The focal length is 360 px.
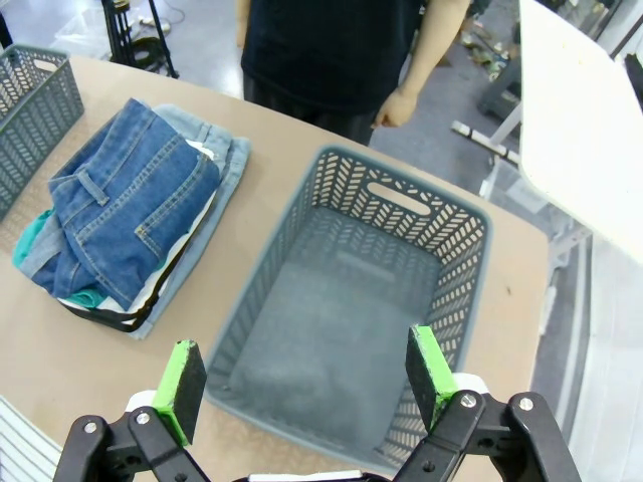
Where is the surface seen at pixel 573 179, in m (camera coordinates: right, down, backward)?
(0.552, -0.153, -0.659)

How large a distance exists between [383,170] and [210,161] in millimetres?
205

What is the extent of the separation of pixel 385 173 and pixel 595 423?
1.548 m

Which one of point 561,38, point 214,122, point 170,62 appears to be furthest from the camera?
point 170,62

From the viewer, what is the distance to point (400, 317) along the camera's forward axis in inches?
18.26

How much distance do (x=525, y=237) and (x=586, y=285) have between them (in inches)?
59.56

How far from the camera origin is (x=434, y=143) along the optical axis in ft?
5.889

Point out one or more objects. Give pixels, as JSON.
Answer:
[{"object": "pale light-blue shorts", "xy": [218, 150]}]

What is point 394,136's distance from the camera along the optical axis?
5.790ft

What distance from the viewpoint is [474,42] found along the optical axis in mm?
2334

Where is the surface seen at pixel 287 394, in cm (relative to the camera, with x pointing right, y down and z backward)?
(-3.9, 17.0, -40.7)

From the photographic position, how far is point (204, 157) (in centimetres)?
41.4

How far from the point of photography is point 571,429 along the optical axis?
1237 mm

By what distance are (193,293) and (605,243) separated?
6.784 ft

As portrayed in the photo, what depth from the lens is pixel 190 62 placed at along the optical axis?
183.8cm

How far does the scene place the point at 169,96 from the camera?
0.568 meters

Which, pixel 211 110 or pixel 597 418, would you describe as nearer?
pixel 211 110

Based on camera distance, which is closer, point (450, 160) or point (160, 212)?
point (160, 212)
